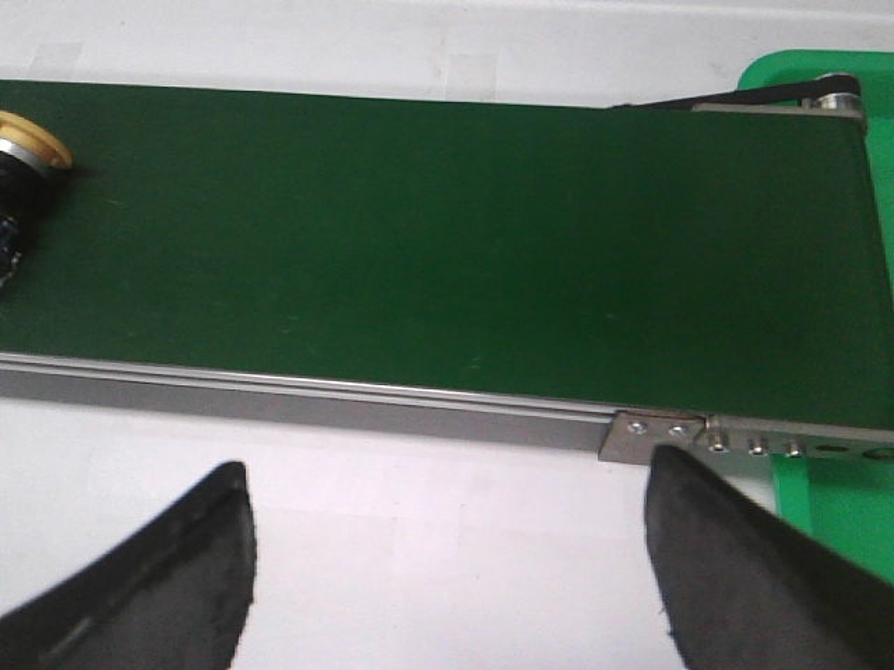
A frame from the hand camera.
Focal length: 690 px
Question: The green tray located at (x=840, y=501): nearer than 100 mm to the end effector's fingertips?
Answer: no

